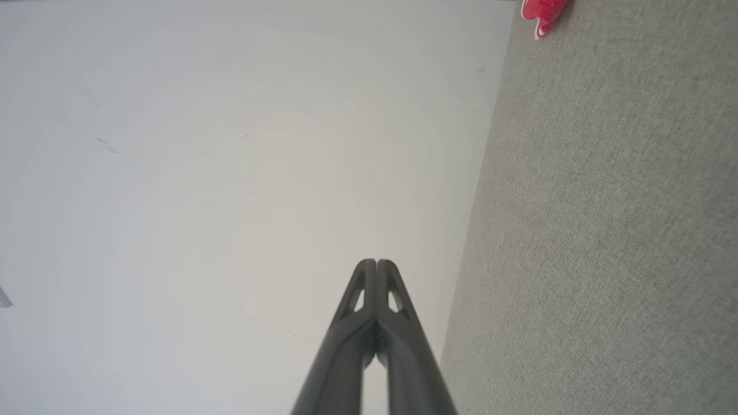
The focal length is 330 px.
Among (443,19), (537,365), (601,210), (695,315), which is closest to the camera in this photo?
(695,315)

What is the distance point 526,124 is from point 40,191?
31.28 inches

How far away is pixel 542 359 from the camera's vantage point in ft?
0.73

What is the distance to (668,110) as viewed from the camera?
135 mm

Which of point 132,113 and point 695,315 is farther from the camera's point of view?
point 132,113

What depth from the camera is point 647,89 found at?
145 mm

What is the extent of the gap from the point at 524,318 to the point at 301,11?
503mm

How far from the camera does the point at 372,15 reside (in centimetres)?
49.9

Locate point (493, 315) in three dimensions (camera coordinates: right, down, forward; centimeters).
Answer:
(11.5, 10.1, 30.3)

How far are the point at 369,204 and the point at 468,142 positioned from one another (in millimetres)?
212

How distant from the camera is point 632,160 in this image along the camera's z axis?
0.502ft

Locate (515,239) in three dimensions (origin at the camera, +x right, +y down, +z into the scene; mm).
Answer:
(120, 27, 267)

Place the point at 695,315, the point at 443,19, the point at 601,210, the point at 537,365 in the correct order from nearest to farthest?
the point at 695,315
the point at 601,210
the point at 537,365
the point at 443,19

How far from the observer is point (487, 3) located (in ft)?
1.61

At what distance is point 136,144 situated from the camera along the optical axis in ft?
1.84

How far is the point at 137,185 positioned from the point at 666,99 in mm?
707

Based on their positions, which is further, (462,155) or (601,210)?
(462,155)

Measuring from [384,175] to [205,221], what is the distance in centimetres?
34.7

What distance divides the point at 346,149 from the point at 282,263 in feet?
0.89

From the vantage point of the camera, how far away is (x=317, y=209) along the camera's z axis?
0.63 meters

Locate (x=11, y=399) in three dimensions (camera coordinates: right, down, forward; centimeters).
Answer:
(-93.2, 50.1, 80.6)

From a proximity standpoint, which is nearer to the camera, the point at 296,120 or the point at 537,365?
the point at 537,365

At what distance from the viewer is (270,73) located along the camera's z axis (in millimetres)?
532
